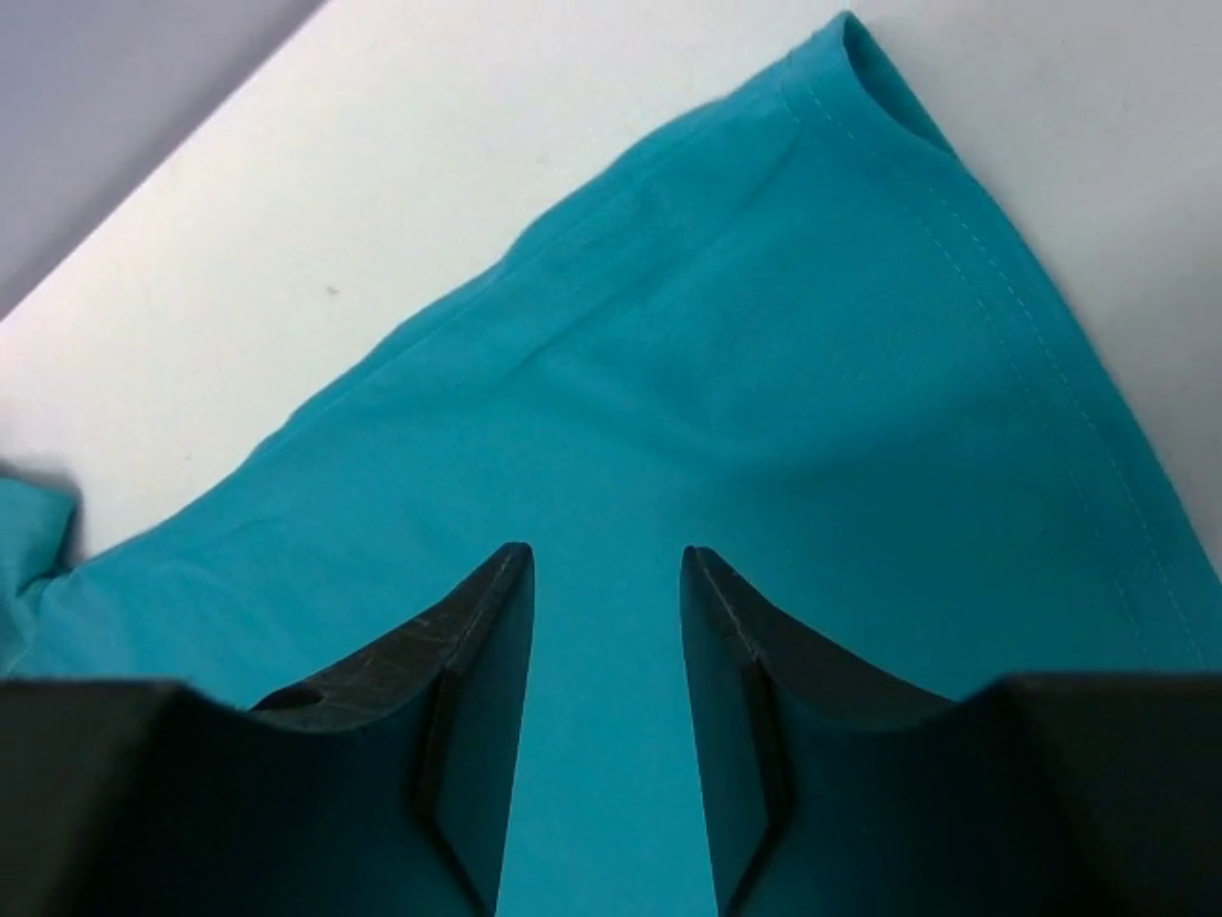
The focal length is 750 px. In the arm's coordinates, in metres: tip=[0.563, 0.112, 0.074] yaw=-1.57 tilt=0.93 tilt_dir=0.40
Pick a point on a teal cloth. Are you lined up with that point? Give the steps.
Teal cloth: at (783, 348)
Spot straight below the gripper: (697, 519)
Error right in the image ≈ 0.023 m
Error up in the image ≈ 0.044 m
Image right, in the arm's axes = (cos(yaw), sin(yaw)) = (cos(-1.57), sin(-1.57)) = (0.001, -1.000)
Image up, in the arm's axes = (-sin(yaw), cos(yaw)) = (1.000, 0.001)
Move = error right × image right + error up × image up = 0.023 × (0.001, -1.000) + 0.044 × (1.000, 0.001) = (0.044, -0.023) m
Goal = tip + move = (0.563, 0.112) + (0.044, -0.023) = (0.607, 0.089) m
Length of the move = √(0.044² + (-0.023)²) = 0.050 m
Lined up (within 0.02 m)? 0.050 ≥ 0.02, so no
